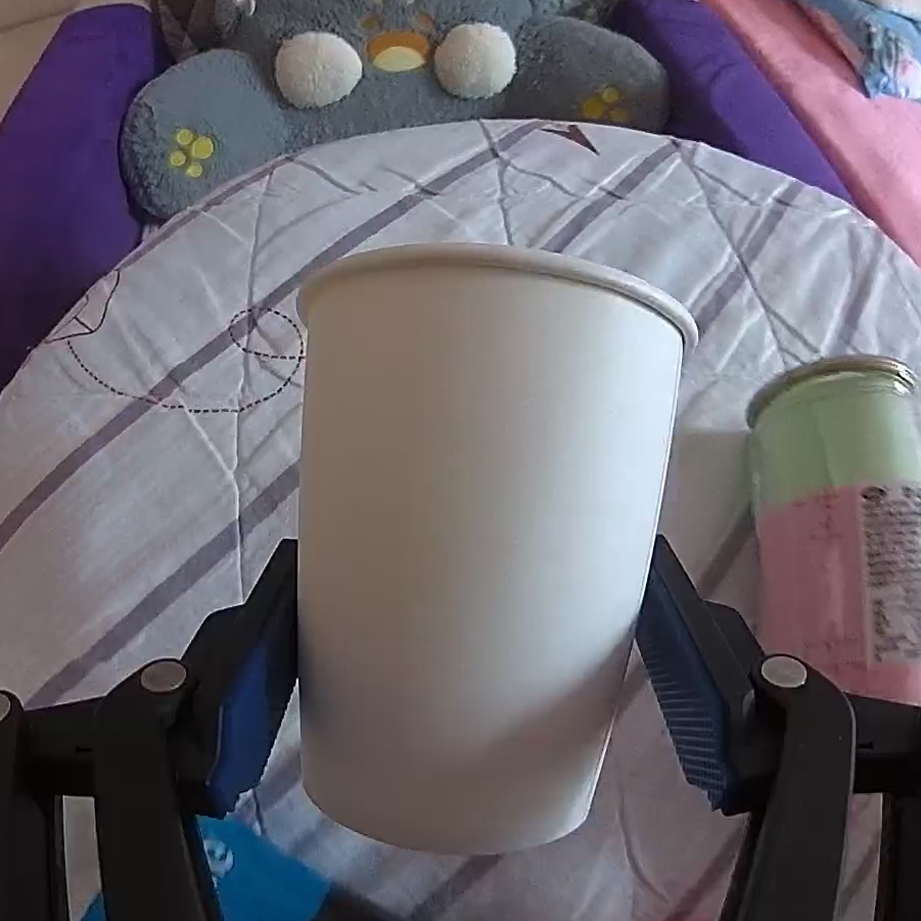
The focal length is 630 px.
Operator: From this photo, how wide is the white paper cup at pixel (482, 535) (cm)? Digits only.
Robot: 5.6
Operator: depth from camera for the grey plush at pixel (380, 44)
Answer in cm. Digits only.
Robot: 63.2
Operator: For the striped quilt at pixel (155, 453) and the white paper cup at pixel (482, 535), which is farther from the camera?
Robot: striped quilt
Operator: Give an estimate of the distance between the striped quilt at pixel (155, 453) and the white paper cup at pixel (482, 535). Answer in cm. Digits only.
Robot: 16.5
